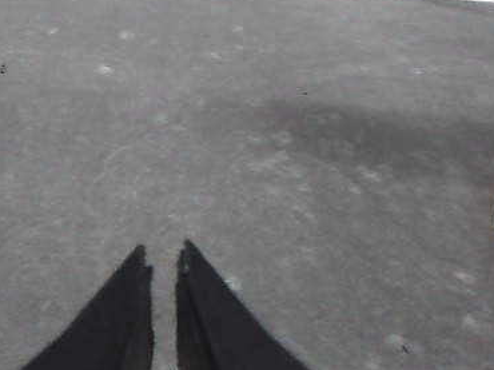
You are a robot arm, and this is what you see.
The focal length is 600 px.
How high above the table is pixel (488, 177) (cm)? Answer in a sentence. It's 0.0 cm up.
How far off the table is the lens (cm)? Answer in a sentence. It's 21.4 cm up.
